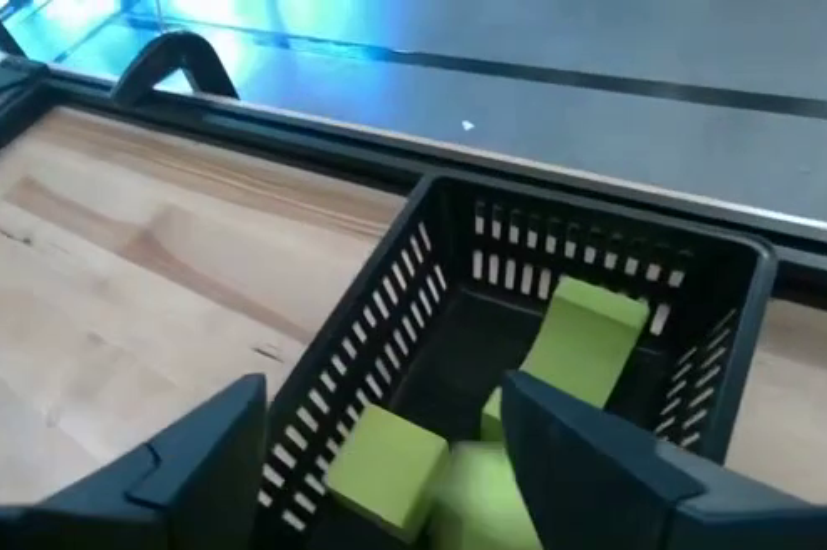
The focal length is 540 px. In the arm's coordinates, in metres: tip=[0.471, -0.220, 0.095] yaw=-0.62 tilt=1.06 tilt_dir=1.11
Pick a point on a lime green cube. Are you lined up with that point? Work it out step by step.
Lime green cube: at (593, 320)
Spot straight below the gripper: (441, 512)
Error right in the picture ≈ 0.060 m
Error up in the picture ≈ 0.057 m
Picture right, in the arm's axes = (cos(yaw), sin(yaw)) = (cos(-0.62), sin(-0.62)) = (0.814, -0.581)
Picture up, in the arm's axes = (-sin(yaw), cos(yaw)) = (0.581, 0.814)
Move = error right * picture right + error up * picture up = 0.060 * (0.814, -0.581) + 0.057 * (0.581, 0.814) = (0.082, 0.012) m
Target = tip + move = (0.471, -0.220) + (0.082, 0.012) = (0.553, -0.208) m
Distance to move = sqrt(0.082^2 + 0.012^2) = 0.083 m
Lined up (within 0.02 m)? 0.083 >= 0.02, so no
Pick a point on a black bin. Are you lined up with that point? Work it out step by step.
Black bin: at (434, 323)
Spot straight below the gripper: (441, 512)
Error right in the picture ≈ 0.005 m
Error up in the picture ≈ 0.083 m
Picture right, in the arm's axes = (cos(yaw), sin(yaw)) = (cos(-0.62), sin(-0.62)) = (0.814, -0.581)
Picture up, in the arm's axes = (-sin(yaw), cos(yaw)) = (0.581, 0.814)
Move = error right * picture right + error up * picture up = 0.005 * (0.814, -0.581) + 0.083 * (0.581, 0.814) = (0.052, 0.065) m
Target = tip + move = (0.471, -0.220) + (0.052, 0.065) = (0.523, -0.155) m
Distance to move = sqrt(0.052^2 + 0.065^2) = 0.083 m
Lined up (within 0.02 m)? 0.083 >= 0.02, so no
